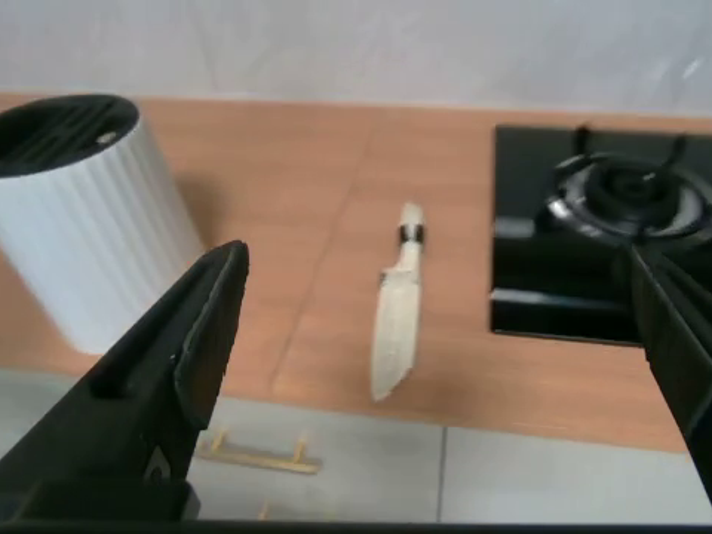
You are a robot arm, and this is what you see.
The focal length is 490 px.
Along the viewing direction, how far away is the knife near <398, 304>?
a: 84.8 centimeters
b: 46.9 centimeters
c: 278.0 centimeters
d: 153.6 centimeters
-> b
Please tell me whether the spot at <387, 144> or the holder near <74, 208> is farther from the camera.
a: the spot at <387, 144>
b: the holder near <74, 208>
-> a
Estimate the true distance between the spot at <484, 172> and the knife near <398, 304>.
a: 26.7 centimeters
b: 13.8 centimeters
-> a
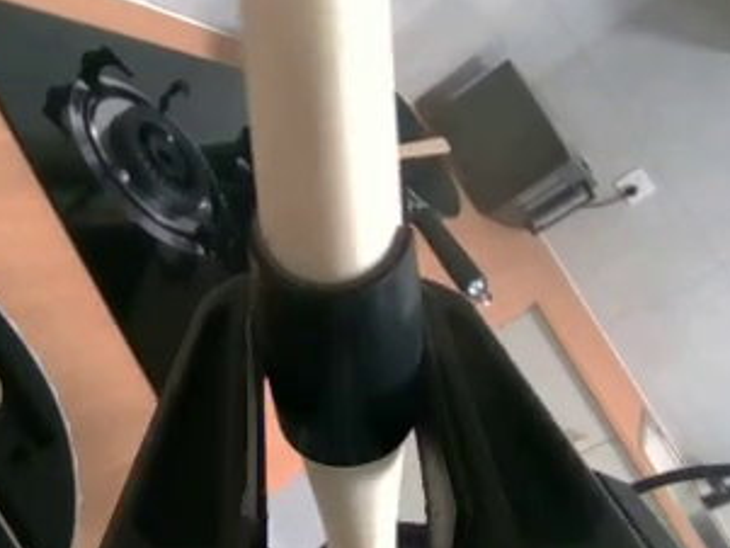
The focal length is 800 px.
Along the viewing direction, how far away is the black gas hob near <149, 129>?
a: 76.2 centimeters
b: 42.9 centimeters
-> a
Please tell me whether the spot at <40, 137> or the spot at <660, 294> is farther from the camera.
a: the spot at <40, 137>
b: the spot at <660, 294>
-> b
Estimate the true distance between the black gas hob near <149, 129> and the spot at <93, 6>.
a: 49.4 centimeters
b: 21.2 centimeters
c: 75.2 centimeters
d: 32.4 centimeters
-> b
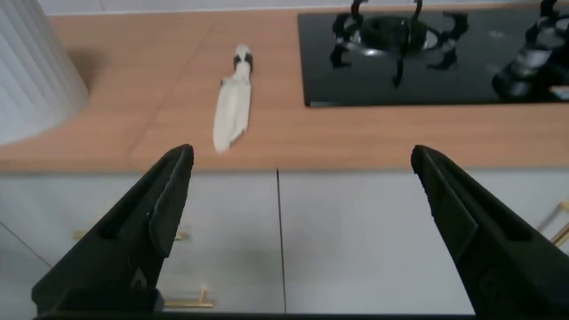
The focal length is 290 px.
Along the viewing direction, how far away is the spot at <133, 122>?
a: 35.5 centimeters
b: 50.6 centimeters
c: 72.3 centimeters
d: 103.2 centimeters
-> a
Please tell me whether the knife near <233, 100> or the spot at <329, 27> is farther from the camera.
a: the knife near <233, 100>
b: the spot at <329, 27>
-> b
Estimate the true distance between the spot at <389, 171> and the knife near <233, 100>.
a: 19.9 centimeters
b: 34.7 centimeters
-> a
